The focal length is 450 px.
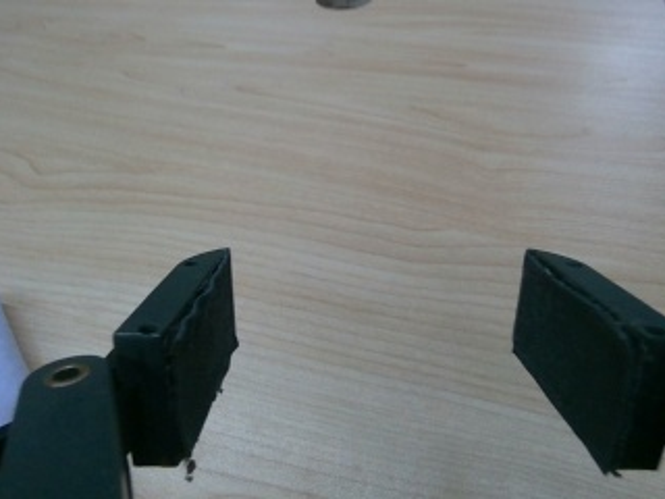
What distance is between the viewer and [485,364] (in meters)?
0.16

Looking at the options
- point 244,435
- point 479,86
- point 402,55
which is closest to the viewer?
point 244,435

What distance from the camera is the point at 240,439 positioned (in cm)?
14.7

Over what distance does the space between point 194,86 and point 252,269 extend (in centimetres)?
16.8

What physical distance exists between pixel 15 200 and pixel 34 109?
0.10 metres

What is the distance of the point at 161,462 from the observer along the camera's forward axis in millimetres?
71

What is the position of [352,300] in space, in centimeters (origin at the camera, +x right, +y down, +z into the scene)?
(0.8, 2.0, 18.0)

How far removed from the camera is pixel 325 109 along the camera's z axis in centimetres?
27.1

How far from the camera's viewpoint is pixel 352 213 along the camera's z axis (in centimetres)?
21.2

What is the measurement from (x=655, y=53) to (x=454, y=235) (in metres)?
0.22

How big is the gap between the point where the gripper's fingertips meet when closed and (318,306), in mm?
70

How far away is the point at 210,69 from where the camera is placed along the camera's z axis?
0.31 meters

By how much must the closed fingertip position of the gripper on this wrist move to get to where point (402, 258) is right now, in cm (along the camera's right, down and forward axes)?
(2.0, -0.2, 7.9)

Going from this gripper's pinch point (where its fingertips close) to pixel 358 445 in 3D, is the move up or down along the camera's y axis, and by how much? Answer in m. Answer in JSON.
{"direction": "down", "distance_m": 0.056}

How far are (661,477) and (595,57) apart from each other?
26.9 cm

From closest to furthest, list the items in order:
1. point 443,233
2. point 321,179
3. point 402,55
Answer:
1. point 443,233
2. point 321,179
3. point 402,55

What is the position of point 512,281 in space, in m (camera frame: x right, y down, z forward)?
(0.072, 0.013, 0.180)

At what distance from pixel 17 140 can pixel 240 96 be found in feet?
0.45

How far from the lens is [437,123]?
0.832 feet

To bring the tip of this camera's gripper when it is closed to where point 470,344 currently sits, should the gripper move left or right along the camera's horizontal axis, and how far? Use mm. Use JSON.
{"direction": "right", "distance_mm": 40}

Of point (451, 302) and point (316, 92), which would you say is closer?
point (451, 302)

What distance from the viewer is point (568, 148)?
23.1 cm

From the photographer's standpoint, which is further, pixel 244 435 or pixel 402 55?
pixel 402 55

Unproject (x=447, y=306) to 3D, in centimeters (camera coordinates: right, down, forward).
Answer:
(4.5, 2.2, 17.5)

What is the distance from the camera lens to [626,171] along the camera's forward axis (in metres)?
0.22

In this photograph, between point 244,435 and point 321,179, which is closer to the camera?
point 244,435

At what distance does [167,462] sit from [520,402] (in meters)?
0.12
